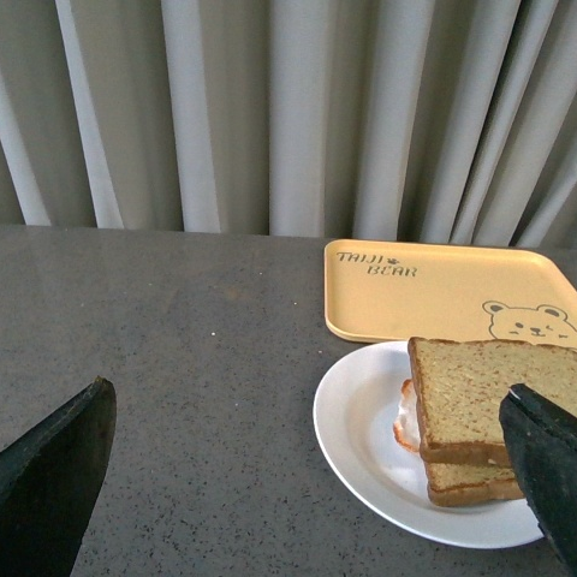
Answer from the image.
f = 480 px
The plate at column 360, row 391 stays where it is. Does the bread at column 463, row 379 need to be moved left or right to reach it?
left

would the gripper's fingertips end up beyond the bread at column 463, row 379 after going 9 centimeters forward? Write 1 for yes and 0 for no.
0

